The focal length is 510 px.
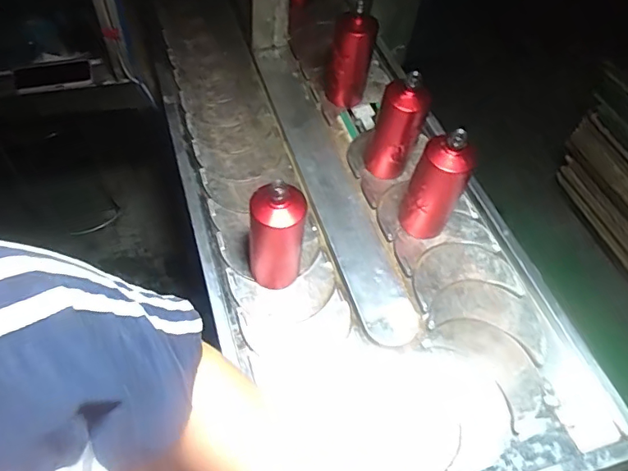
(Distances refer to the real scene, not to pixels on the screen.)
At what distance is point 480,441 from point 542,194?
1.508 m

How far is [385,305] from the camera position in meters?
0.839

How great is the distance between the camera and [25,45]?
58.57 inches

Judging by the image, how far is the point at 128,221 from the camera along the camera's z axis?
1.740 m

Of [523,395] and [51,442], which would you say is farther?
[523,395]

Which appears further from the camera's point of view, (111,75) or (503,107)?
(503,107)

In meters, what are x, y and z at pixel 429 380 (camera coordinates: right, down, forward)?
(0.176, 0.222, 0.792)

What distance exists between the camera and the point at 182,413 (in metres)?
0.288

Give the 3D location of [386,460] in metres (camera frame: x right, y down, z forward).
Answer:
(0.102, 0.320, 0.730)

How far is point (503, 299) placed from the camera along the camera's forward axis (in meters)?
0.881

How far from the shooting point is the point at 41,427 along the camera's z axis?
7.18 inches

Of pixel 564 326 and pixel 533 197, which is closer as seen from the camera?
pixel 564 326

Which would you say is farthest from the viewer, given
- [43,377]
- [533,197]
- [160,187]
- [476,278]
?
[533,197]

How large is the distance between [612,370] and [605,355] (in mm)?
50

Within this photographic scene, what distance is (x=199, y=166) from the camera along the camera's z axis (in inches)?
39.06

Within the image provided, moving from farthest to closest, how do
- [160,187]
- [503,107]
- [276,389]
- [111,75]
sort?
[503,107] → [160,187] → [111,75] → [276,389]

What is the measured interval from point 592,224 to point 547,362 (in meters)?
1.186

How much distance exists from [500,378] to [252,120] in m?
0.690

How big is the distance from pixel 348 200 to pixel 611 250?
1238 mm

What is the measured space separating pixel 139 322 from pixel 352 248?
2.078 ft

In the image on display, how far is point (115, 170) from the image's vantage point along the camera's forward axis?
1.777m

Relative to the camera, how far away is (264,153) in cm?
103.3

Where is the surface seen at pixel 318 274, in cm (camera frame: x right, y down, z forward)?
(0.6, 6.7, 87.0)
